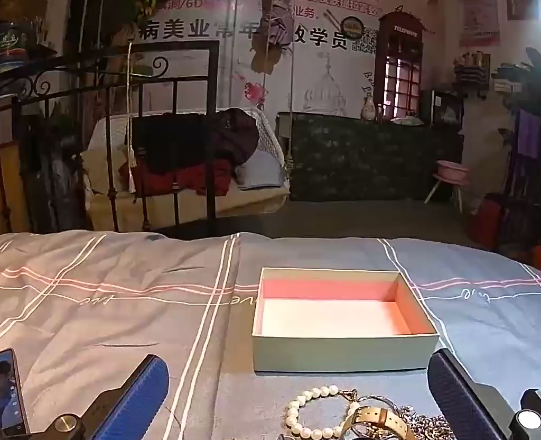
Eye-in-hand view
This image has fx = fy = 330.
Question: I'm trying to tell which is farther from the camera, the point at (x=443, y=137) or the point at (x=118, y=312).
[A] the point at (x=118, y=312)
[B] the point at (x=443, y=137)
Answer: B

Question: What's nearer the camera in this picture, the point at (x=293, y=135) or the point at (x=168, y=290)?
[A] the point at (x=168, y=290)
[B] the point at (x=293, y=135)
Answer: A

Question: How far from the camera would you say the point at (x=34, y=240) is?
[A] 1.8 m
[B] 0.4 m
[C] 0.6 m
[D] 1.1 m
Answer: C

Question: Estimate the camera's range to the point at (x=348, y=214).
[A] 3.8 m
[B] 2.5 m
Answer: B

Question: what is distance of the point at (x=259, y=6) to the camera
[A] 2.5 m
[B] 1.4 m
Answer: A

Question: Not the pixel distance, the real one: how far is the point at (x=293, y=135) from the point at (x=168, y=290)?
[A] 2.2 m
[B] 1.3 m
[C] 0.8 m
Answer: A

